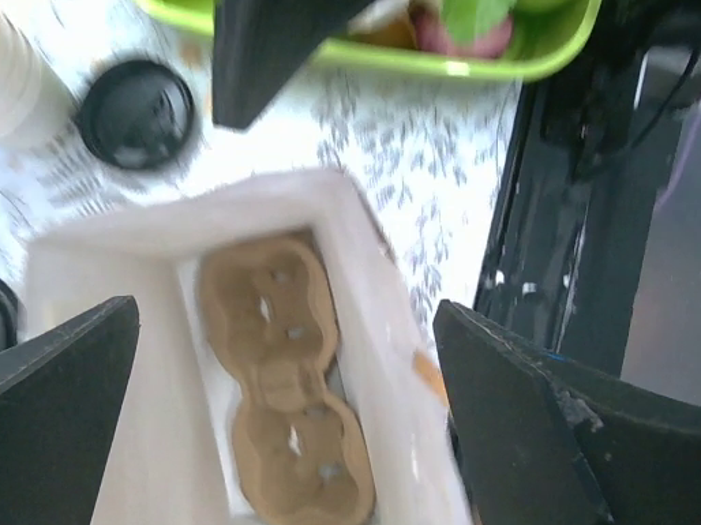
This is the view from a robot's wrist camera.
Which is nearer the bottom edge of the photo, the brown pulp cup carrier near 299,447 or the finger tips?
the brown pulp cup carrier near 299,447
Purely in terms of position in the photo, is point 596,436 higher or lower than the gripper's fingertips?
lower
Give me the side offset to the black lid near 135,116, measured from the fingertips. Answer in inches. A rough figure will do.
left by 5in
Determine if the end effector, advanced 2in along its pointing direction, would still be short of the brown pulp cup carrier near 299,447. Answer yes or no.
yes
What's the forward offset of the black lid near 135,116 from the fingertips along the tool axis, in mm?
approx. 271mm
